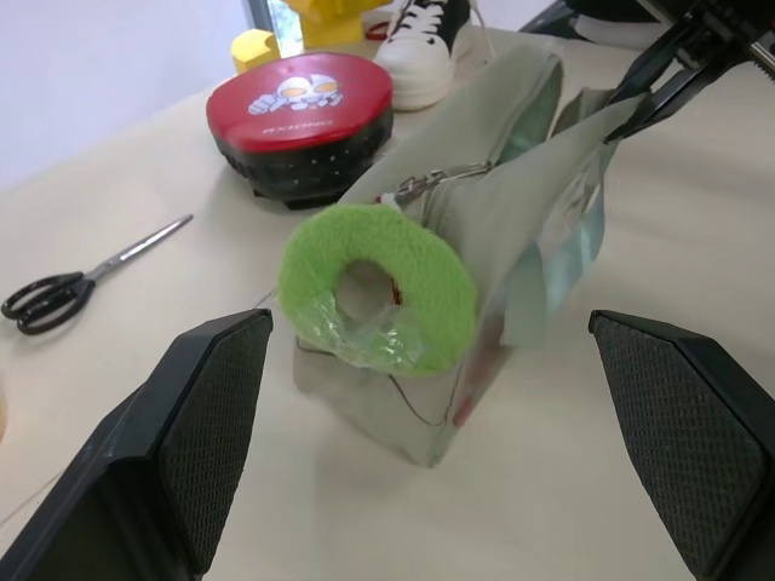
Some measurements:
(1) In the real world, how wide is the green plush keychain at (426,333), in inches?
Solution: ~3.0 inches
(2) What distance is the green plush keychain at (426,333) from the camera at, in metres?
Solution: ~0.170 metres
